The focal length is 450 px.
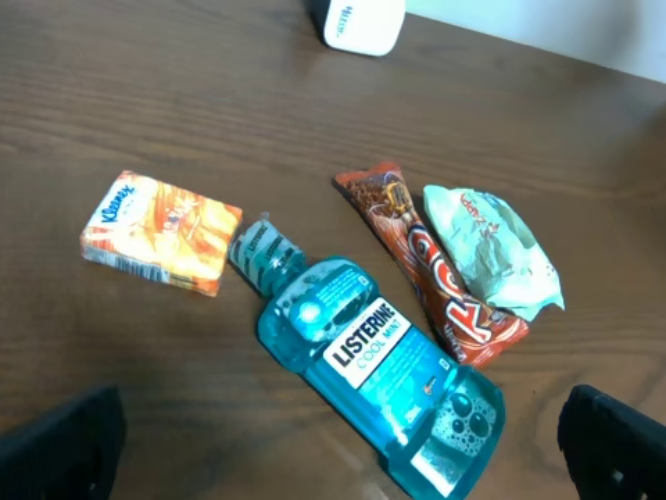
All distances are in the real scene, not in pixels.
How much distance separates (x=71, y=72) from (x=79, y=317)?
19.7cm

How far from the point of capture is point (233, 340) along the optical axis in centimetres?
24.5

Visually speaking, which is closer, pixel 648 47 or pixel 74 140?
pixel 74 140

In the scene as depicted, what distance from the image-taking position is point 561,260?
0.397m

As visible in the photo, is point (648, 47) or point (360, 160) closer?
point (360, 160)

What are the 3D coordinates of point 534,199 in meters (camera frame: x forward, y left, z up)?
(0.442, -0.200, 0.050)

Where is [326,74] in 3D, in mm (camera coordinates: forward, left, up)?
(441, 6, 172)

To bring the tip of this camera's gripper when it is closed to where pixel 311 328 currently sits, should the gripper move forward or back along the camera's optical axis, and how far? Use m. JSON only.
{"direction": "forward", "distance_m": 0.138}

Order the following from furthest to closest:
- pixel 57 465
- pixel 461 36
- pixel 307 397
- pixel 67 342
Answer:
pixel 461 36 → pixel 307 397 → pixel 67 342 → pixel 57 465

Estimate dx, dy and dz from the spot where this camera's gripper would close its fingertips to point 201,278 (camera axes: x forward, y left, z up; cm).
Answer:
(14.1, 6.9, 1.9)

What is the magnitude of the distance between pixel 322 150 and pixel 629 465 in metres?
0.326

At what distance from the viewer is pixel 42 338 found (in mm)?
212

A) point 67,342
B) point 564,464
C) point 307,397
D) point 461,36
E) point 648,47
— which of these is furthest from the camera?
point 648,47

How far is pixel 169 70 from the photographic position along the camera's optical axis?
36.1 cm

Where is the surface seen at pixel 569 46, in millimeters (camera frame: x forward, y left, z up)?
(744, -397, 341)

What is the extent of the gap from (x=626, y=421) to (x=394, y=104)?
16.49 inches

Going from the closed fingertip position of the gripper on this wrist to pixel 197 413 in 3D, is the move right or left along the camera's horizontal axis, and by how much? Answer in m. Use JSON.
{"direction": "left", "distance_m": 0.065}

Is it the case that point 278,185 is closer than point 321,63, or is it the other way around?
point 278,185

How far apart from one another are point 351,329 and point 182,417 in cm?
9.4

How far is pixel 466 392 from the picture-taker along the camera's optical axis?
9.42 inches

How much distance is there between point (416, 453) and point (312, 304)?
3.51 inches

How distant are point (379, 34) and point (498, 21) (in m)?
0.316

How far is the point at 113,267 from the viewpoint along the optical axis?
245mm

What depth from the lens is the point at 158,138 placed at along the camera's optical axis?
31.3 cm

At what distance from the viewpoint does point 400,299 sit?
30.4 cm

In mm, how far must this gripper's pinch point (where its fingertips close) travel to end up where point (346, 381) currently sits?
135

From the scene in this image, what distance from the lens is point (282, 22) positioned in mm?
472
